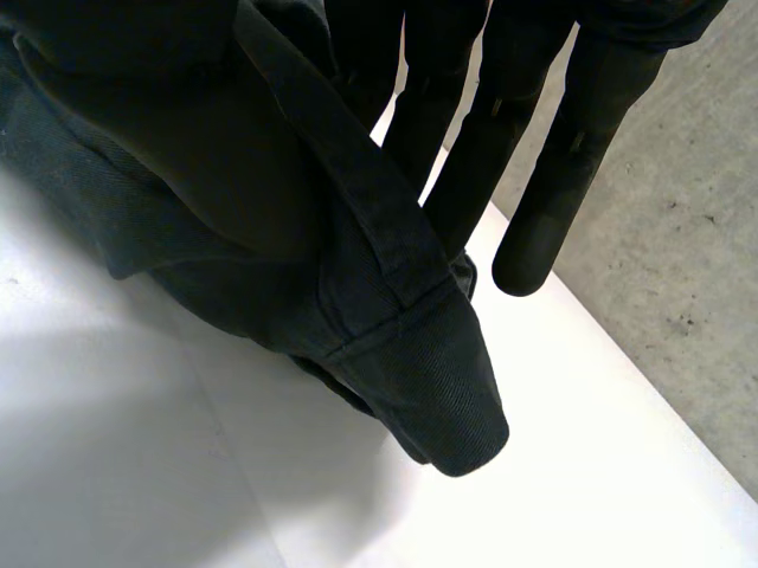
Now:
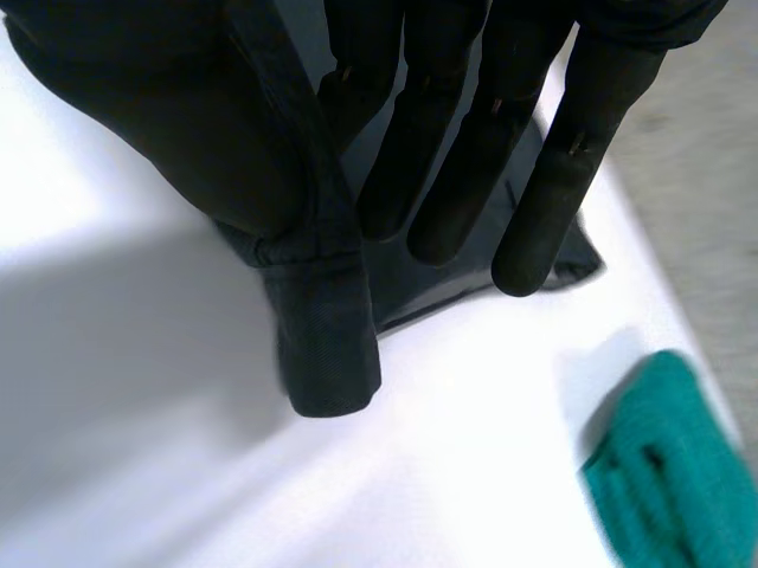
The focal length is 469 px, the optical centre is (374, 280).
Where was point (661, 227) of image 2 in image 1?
[738, 447]
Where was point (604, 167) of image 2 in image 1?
[644, 381]
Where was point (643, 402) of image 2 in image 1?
out of view
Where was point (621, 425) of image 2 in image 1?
out of view
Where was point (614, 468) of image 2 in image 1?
out of view
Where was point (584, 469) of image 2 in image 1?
out of view
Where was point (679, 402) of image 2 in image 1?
out of view
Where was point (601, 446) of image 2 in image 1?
out of view
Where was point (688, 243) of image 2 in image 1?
out of view
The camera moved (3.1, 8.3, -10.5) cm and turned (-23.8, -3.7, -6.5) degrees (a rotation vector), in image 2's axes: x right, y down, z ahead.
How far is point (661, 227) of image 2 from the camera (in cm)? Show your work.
Same point in image 1: (738, 447)
Lens distortion: small
Without the rotation = (738, 447) rotated by (23.8, 3.7, 6.5) degrees = (749, 289)
Disparity in x = 749 - 661 = 88 px
Pixels from centre = 749 - 374 = 375 px
Depth = (focal length * move right - pixels from centre * move ahead) / disparity = (469 * 3.1 - 375 * (-10.5)) / 88 = (1453.9 - (-3937.5)) / 88 = 5391.4 / 88 = 61.3 cm
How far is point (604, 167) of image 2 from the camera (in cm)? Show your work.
Same point in image 1: (644, 381)
Lens distortion: small
Without the rotation = (644, 381) rotated by (23.8, 3.7, 6.5) degrees = (679, 217)
Disparity in x = 679 - 604 = 75 px
Pixels from centre = 679 - 374 = 305 px
Depth = (focal length * move right - pixels from centre * move ahead) / disparity = (469 * 3.1 - 305 * (-10.5)) / 75 = (1453.9 - (-3202.5)) / 75 = 4656.4 / 75 = 62.1 cm
